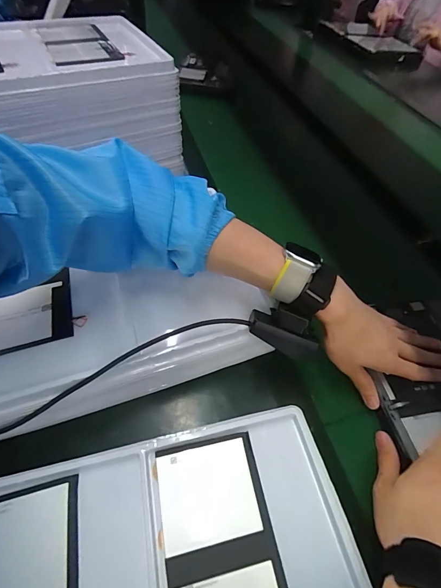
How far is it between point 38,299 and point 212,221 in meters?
0.221

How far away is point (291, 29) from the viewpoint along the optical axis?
124.8 cm

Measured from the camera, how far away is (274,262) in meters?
0.314

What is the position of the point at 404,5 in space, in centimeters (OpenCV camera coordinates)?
(82.6, -129.7, 140.6)

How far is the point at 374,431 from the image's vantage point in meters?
0.378

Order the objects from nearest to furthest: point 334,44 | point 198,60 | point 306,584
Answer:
point 306,584 < point 198,60 < point 334,44

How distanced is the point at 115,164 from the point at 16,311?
0.666ft

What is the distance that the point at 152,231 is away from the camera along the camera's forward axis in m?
0.296

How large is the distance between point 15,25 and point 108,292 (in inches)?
18.02

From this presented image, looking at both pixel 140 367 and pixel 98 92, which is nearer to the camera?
pixel 140 367

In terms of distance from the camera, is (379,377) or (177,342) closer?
(177,342)

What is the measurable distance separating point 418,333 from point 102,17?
0.681 m

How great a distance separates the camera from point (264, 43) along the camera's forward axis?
1.330 meters

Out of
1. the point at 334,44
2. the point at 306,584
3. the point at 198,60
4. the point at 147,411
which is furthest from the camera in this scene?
the point at 334,44

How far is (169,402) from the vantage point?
1.258 ft

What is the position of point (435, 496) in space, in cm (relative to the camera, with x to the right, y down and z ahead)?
(17.7, 16.6, 28.7)

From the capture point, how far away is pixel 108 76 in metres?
0.400

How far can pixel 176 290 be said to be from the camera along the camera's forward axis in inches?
15.32

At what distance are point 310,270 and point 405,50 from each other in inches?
55.47

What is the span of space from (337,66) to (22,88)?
1.110m

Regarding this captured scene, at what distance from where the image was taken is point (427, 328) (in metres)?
0.429

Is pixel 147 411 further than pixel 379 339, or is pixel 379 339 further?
pixel 147 411

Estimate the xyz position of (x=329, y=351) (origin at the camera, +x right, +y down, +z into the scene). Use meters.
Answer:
(0.114, 0.059, 0.352)
